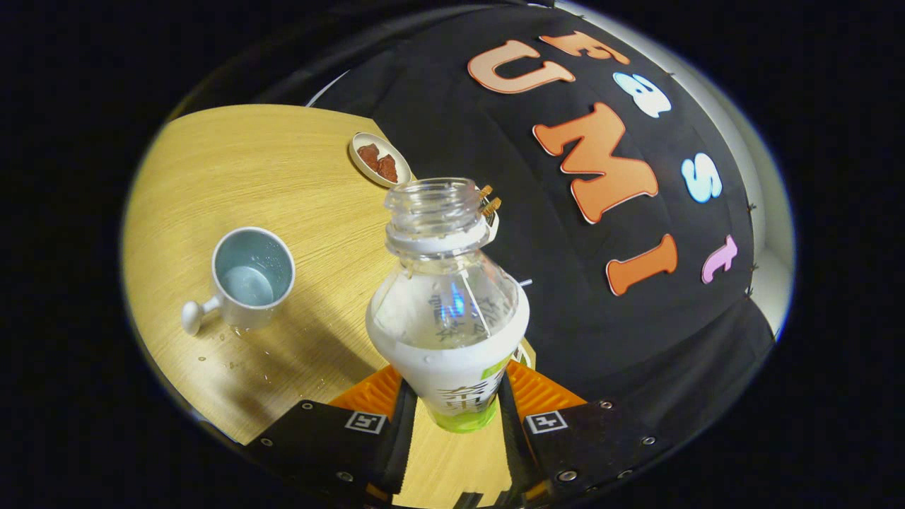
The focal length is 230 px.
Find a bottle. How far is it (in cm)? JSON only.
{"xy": [447, 308], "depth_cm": 7.2}
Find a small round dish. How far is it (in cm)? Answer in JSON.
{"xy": [363, 138], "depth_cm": 52.8}
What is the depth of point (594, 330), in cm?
68.8
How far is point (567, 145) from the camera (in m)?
0.519
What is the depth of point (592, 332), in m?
0.692
